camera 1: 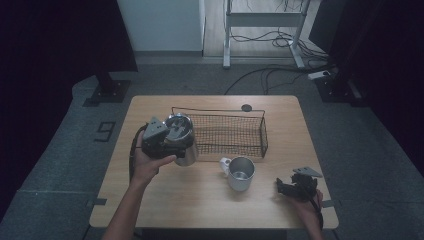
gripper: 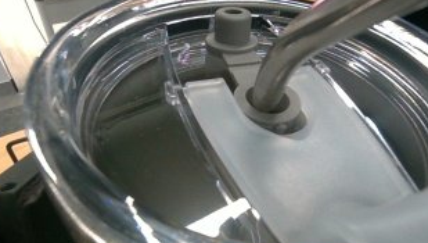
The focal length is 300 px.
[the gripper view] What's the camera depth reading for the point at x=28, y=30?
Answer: 2.20 m
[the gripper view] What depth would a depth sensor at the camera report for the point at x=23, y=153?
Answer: 0.41 m
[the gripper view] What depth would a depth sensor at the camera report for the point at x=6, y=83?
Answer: 1.60 m
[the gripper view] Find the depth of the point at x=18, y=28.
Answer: 2.25 m
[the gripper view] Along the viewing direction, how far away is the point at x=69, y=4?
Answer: 1.72 m
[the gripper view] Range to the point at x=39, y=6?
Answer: 1.63 m
